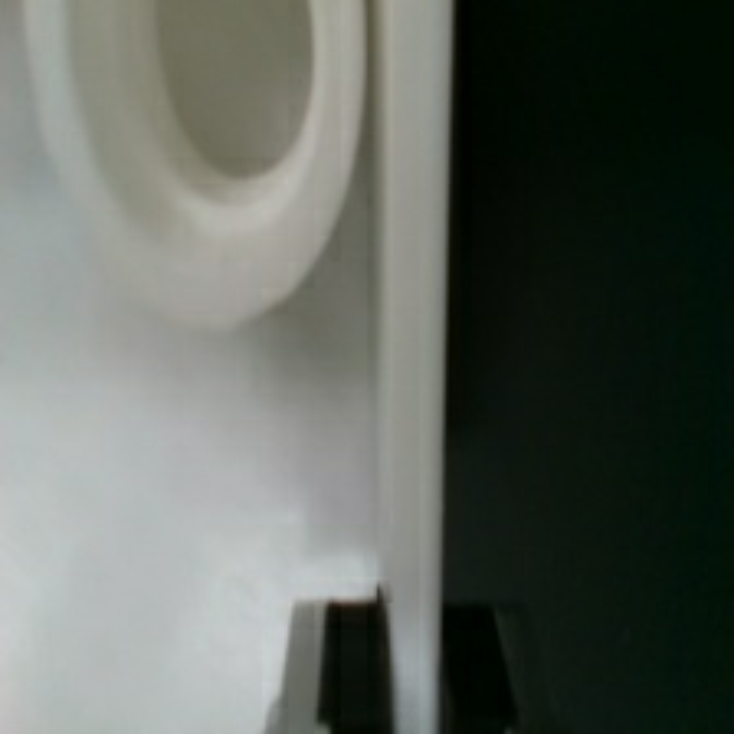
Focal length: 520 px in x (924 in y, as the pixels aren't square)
<question>If I'm looking through this camera, how far away is pixel (502, 502)?</question>
<answer>124 millimetres</answer>
<question>So how far away from us is pixel (473, 493) in this picture?</question>
<answer>123 millimetres</answer>
<question>How far away does pixel (512, 476) sit from the point where this was shot?</question>
<answer>123 millimetres</answer>
<question>Report the depth value at pixel (499, 519).</question>
<answer>125 millimetres</answer>
<question>Pixel (512, 476) from pixel (473, 493), distance?</question>
<answer>10 millimetres</answer>
